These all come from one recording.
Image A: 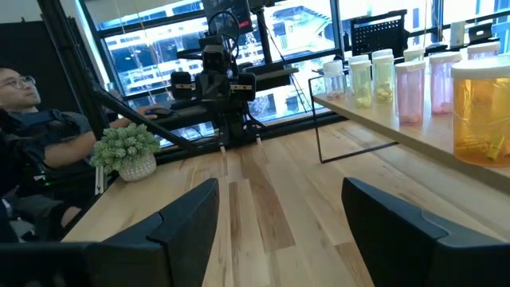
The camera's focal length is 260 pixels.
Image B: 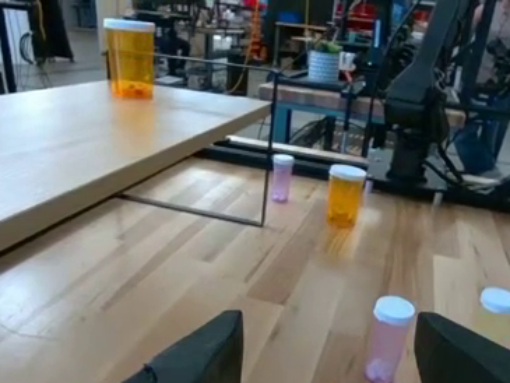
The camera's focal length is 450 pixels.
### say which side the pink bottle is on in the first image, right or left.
right

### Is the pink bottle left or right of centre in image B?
right

